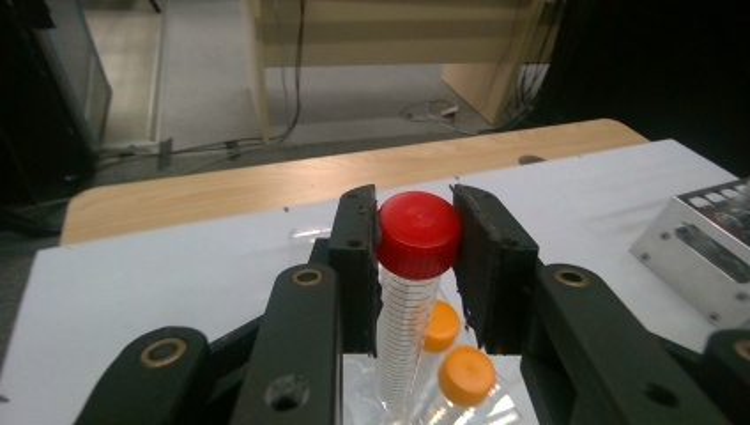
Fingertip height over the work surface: 18.6 cm
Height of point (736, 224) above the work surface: 7.3 cm
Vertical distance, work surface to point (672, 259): 2.4 cm
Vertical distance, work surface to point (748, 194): 7.2 cm
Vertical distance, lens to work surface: 26.1 cm
